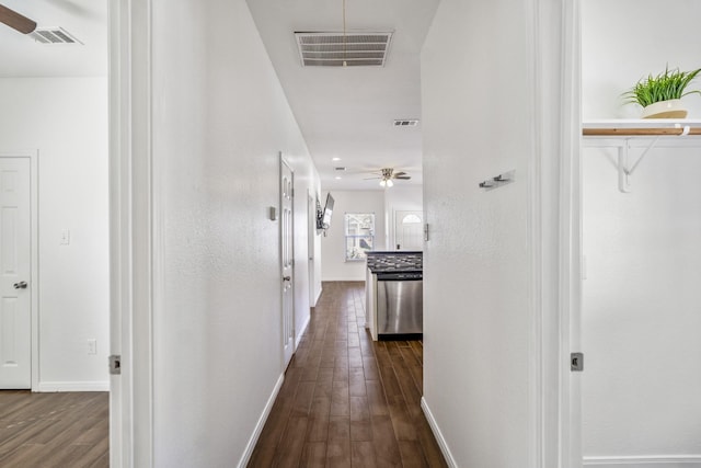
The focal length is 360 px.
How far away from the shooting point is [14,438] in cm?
234

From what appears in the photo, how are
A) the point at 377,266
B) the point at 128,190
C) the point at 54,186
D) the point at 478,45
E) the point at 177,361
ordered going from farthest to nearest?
the point at 377,266, the point at 54,186, the point at 478,45, the point at 177,361, the point at 128,190

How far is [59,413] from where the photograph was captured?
2643 millimetres

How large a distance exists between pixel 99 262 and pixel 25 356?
100 centimetres

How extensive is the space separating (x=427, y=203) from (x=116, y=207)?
197 centimetres

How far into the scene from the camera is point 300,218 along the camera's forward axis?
4.81 metres

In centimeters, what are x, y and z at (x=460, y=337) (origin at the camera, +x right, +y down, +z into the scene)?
(57, 53, 183)

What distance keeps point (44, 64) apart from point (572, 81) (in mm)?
3559

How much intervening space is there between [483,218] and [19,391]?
153 inches

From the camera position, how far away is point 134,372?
3.47 ft

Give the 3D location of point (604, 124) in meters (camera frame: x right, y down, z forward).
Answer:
(1.17, -0.50, 1.64)

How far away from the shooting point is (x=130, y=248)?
1.06 m

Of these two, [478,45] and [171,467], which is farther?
[478,45]

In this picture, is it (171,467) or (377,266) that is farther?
(377,266)

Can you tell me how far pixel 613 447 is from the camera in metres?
1.87

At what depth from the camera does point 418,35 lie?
247 centimetres

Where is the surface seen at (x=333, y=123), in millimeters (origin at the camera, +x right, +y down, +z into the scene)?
(-211, -1377, 4434)

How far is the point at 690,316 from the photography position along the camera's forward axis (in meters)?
1.87

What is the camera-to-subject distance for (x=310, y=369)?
11.3ft

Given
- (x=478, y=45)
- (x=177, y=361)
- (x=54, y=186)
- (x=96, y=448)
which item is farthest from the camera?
(x=54, y=186)

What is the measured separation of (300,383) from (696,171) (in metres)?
3.07

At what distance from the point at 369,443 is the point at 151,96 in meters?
2.19

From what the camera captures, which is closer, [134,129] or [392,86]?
[134,129]
